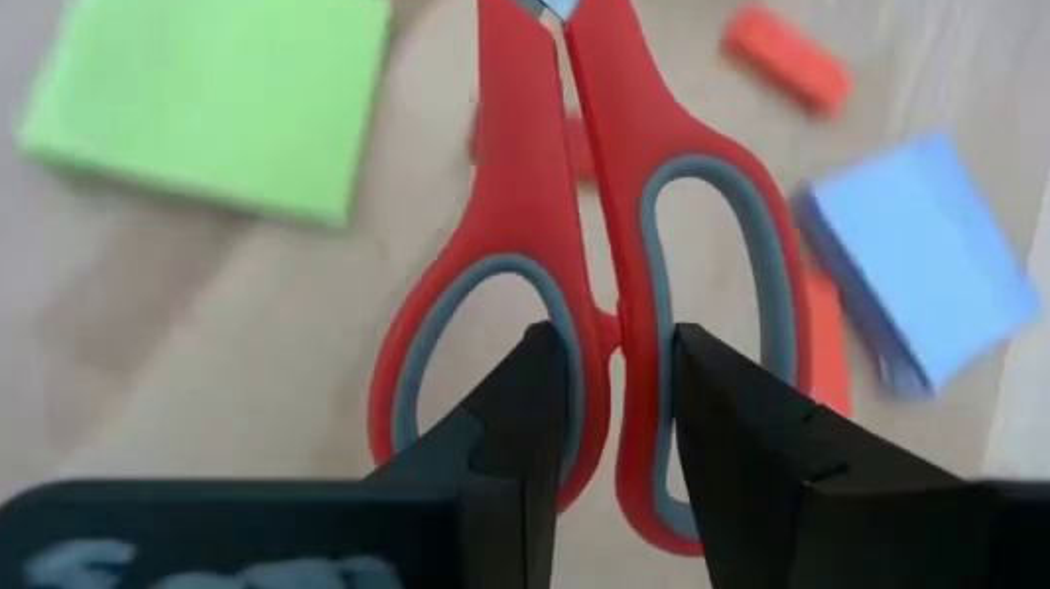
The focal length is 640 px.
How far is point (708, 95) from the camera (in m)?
0.22
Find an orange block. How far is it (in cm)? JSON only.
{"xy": [765, 42], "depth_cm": 23.0}
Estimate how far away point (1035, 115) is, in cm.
26.5
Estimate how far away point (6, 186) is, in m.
0.16
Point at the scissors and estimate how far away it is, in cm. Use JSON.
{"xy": [655, 146], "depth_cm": 10.3}
